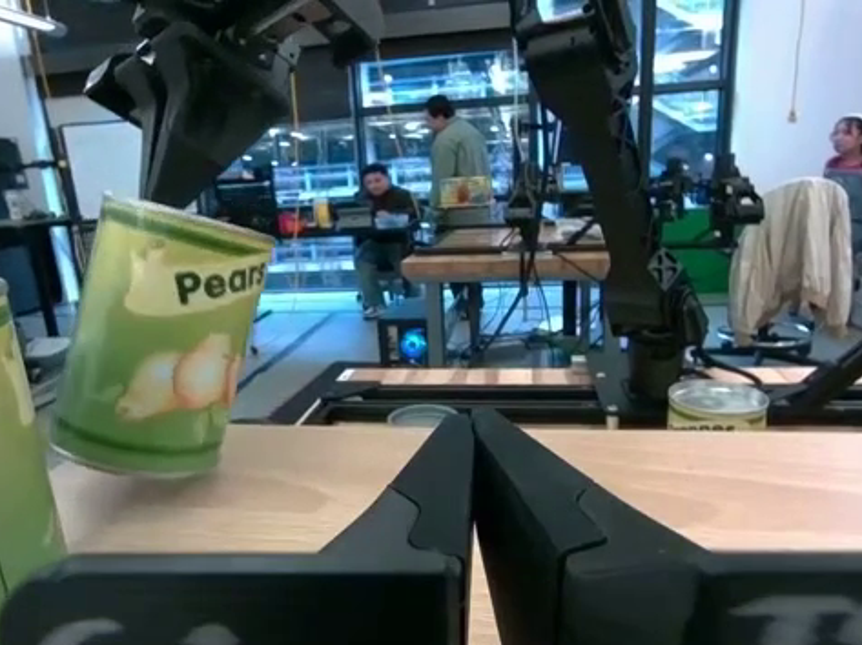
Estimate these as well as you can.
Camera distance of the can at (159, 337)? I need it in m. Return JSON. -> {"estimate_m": 0.205}
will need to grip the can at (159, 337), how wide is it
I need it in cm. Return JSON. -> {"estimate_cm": 6.0}
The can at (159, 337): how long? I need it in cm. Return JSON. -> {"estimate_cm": 9.4}
